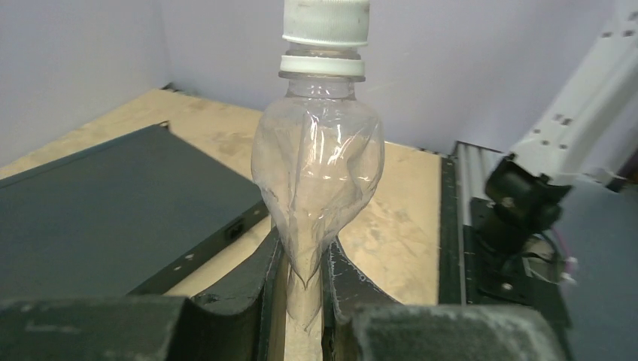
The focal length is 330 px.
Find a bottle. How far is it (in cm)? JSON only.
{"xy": [317, 146], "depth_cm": 11.2}
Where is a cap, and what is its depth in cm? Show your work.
Position in the image: (324, 22)
Endpoints: (284, 23), (368, 23)
Size in pixels = 368 - 284 = 84 px
Real size ≈ 2.9 cm
Distance = focal length × real size / size in pixels = 330 × 2.9 / 84 = 11.4 cm
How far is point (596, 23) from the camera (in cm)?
53.2
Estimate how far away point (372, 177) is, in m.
0.125
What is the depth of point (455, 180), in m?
0.629
